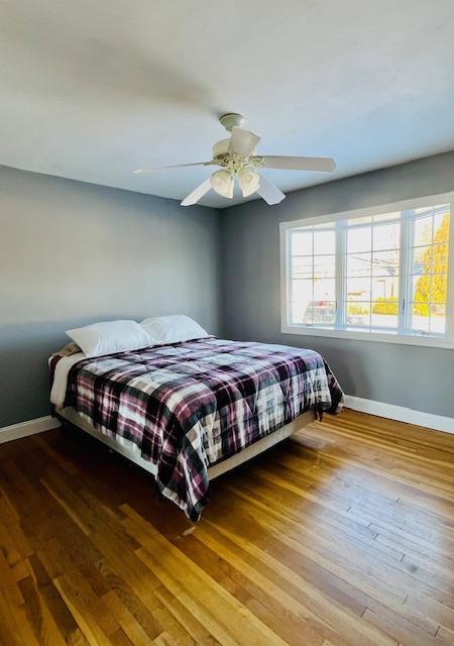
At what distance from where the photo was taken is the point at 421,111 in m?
2.18

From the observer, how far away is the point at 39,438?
125 inches

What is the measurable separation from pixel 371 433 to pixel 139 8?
326 cm

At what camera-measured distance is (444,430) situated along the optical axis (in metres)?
3.05

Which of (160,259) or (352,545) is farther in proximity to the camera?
(160,259)

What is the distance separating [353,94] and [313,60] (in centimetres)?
43

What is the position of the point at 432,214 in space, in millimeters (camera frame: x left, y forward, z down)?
(-1829, 3043, -966)

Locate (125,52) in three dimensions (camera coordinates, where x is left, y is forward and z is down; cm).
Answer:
(47, 159, -125)

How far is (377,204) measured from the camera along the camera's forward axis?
10.8 feet

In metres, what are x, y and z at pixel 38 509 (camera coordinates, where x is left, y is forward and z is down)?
(1.17, 2.13, 1.16)

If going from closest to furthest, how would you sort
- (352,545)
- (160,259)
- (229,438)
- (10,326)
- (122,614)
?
(122,614) → (352,545) → (229,438) → (10,326) → (160,259)

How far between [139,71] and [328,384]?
2.57 meters

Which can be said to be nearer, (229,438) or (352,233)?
(229,438)

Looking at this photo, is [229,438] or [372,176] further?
[372,176]

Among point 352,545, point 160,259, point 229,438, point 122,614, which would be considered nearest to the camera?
point 122,614

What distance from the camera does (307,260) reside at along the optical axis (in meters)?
3.99

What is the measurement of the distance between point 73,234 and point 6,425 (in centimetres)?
190

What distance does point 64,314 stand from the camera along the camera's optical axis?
340 centimetres

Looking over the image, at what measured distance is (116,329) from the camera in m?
3.24

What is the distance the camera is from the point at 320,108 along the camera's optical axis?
212cm

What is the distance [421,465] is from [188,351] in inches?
80.6

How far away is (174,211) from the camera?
4.24 metres

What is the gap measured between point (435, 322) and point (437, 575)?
2.13 metres
